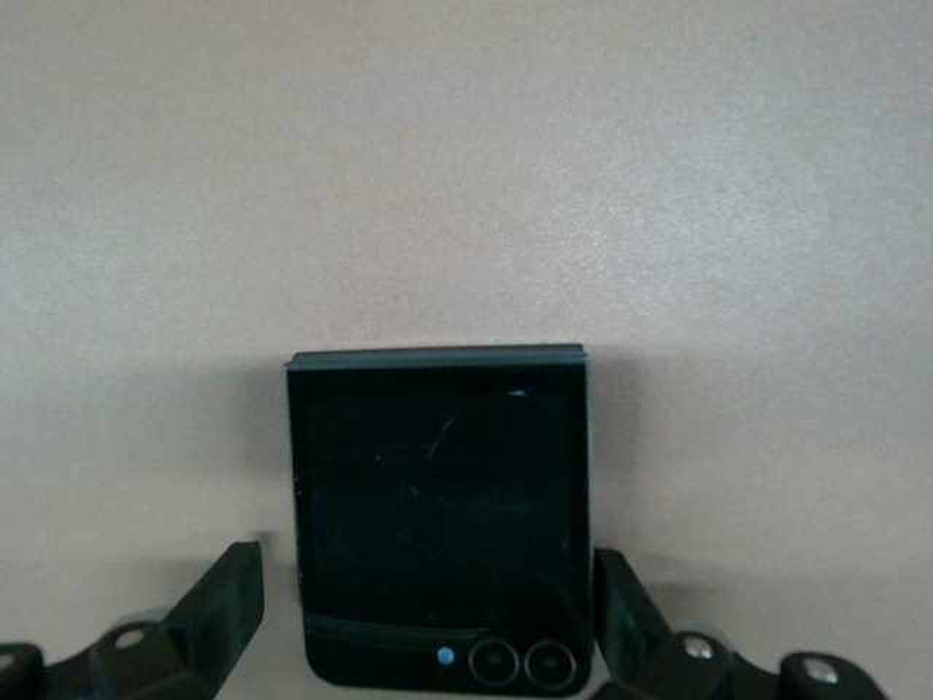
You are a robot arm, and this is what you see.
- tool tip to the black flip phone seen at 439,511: 1.6 inches.
